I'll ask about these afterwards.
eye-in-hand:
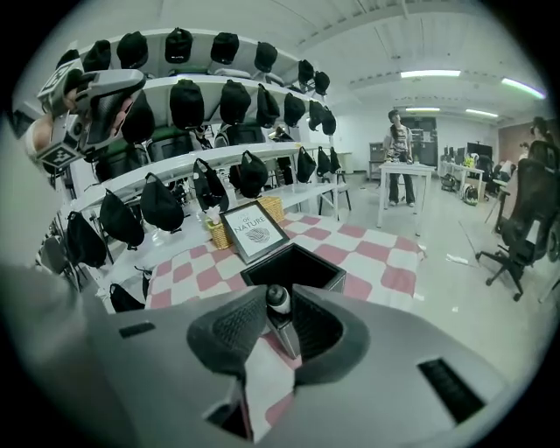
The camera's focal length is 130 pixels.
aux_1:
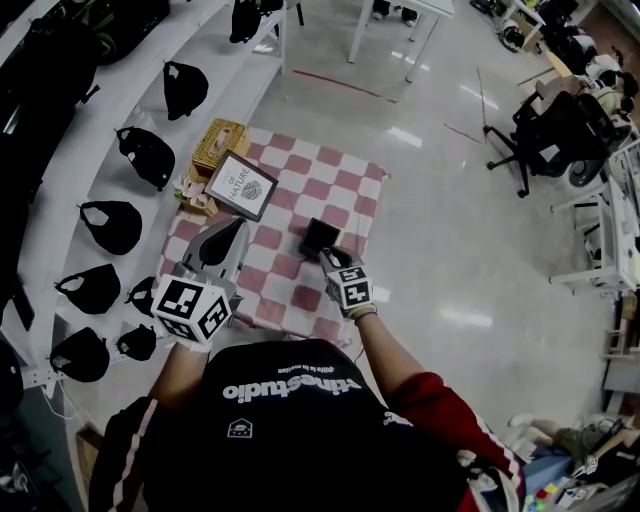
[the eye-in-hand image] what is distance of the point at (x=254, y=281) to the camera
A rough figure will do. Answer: Estimated at 16 cm.
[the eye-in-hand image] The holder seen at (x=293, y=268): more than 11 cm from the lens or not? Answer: yes
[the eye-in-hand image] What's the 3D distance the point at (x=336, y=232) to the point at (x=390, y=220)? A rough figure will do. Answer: 179 cm
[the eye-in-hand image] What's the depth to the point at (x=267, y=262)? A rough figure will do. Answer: I'd estimate 16 cm.
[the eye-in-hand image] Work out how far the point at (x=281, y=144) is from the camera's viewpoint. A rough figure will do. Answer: About 79 cm from the camera.
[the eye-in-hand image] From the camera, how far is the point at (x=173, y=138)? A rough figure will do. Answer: It's 53 cm away.
